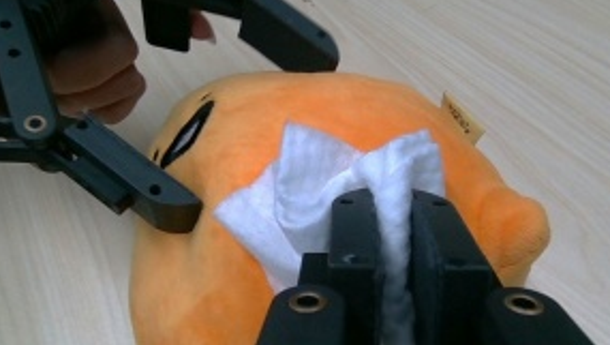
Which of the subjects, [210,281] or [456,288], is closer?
[456,288]

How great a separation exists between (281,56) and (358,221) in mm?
108

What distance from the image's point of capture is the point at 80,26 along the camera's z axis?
0.605ft

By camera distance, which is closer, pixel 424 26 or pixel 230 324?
pixel 230 324

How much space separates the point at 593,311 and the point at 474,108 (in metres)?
0.132

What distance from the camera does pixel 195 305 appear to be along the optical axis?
3.93 inches

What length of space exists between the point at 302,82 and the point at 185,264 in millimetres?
64

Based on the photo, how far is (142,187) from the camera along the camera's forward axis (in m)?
0.125

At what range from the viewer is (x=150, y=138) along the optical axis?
286mm

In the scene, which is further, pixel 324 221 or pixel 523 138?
pixel 523 138

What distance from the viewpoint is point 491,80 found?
0.935 feet

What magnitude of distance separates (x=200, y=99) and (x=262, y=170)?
58 millimetres

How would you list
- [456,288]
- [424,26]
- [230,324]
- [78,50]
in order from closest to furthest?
[456,288] < [230,324] < [78,50] < [424,26]

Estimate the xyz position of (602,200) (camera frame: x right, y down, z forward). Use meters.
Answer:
(0.146, 0.014, 0.216)

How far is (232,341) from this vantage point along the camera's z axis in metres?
0.094

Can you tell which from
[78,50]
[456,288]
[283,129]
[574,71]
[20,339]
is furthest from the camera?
[574,71]

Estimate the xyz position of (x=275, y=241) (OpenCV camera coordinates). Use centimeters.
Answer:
(-0.6, 1.4, 9.6)

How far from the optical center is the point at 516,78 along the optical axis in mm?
284

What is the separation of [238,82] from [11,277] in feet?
0.522

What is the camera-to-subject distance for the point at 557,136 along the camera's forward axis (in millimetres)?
248

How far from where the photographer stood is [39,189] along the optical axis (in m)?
0.265

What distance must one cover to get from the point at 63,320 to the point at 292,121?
15.4 centimetres

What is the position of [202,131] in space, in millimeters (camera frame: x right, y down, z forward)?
(-31, -12, 145)
